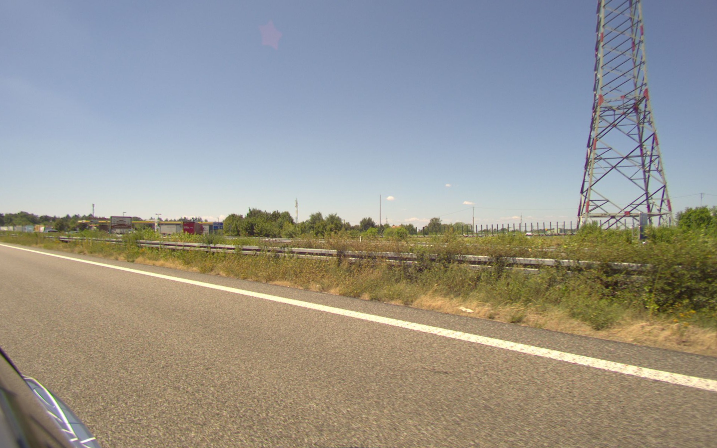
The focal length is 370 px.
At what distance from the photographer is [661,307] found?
18.4ft

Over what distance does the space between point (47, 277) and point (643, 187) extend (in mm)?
64950

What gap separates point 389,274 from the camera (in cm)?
860

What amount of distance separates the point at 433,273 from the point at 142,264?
12702 millimetres

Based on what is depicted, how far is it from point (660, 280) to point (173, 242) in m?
17.7

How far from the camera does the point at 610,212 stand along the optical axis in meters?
46.9

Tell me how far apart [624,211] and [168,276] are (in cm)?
5274

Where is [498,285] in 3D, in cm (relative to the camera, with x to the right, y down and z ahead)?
(270, 113, 693)

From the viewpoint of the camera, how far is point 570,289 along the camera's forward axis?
616 centimetres

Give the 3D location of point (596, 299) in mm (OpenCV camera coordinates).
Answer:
(3699, 1131, 5651)

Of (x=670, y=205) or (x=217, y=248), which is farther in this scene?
(x=670, y=205)

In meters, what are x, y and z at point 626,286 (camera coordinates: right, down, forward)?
(4.67, 1.06, 6.36)

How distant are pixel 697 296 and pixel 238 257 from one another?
12101 millimetres

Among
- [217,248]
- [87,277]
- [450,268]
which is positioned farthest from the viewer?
[217,248]

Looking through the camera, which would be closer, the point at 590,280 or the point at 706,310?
the point at 706,310

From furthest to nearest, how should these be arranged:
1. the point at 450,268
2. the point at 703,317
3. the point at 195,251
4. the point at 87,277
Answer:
the point at 195,251, the point at 87,277, the point at 450,268, the point at 703,317

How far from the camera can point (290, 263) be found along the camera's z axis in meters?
10.7

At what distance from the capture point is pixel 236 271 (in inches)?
432

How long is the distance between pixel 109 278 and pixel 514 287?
11.0 metres

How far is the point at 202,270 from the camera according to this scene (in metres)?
12.3

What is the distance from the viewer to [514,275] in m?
7.07

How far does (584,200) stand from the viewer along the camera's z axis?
1974 inches

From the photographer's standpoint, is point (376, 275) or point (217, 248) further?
point (217, 248)
